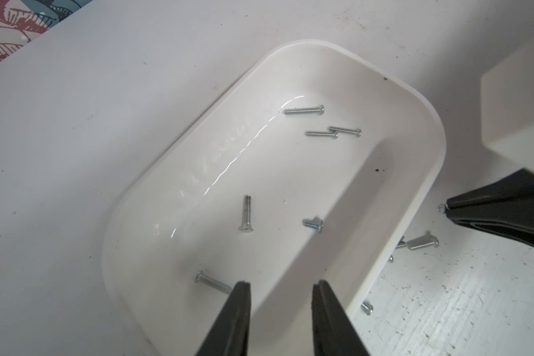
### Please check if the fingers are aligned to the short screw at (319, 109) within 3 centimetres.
No.

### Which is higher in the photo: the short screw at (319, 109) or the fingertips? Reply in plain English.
In the photo, the short screw at (319, 109) appears higher than the fingertips.

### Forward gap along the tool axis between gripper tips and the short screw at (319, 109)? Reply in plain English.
The axial distance from the jaws to the short screw at (319, 109) is 19.1 centimetres.

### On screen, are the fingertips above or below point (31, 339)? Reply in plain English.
The fingertips appear above point (31, 339) in the 2D image.

